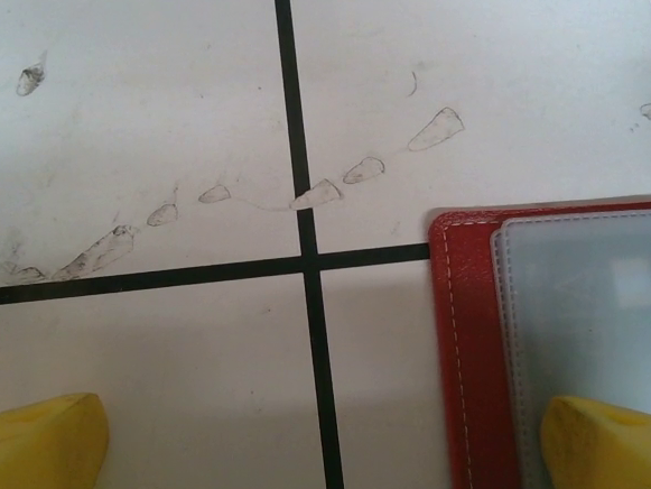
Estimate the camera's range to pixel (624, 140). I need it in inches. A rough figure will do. 4
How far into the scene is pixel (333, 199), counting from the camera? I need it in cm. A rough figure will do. 11
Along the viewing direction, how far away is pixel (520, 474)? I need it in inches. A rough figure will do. 4
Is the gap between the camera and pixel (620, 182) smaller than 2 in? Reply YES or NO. NO
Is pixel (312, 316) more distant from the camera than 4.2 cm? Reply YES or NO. YES
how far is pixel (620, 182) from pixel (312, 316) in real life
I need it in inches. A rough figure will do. 3
